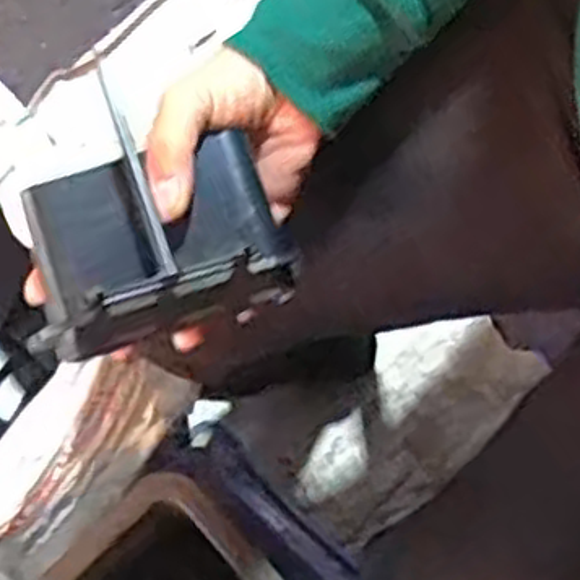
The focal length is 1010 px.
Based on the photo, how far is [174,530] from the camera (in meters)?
0.738

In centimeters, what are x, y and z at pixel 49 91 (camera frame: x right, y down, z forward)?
(-27.8, -22.8, 114.7)

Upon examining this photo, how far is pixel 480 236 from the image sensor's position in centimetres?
54.2

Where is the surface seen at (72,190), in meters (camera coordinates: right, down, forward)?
(-0.097, -0.044, 0.446)

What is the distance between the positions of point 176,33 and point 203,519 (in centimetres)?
73.0

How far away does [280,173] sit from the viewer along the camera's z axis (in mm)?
486

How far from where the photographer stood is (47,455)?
719mm

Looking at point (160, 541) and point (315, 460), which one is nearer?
point (160, 541)

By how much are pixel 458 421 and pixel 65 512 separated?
1.637 ft

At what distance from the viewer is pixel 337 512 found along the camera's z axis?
1081 mm

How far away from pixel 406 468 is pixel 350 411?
0.084 metres

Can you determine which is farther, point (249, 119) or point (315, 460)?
point (315, 460)

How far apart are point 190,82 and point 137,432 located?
1.306ft

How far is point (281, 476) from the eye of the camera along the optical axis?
1.073 m

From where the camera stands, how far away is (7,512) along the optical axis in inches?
28.09

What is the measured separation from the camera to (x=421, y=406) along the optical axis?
1.113m

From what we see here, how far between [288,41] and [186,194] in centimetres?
8.7

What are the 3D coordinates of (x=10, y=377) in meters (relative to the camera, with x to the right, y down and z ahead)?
(-0.278, 0.087, 1.012)

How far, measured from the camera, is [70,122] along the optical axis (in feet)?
3.792

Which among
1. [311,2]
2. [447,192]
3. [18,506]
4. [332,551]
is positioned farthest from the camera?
[332,551]

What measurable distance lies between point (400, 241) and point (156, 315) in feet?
0.535

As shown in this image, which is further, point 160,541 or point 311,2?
point 160,541

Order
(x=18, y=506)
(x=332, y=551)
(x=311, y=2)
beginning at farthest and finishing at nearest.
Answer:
(x=332, y=551), (x=18, y=506), (x=311, y=2)
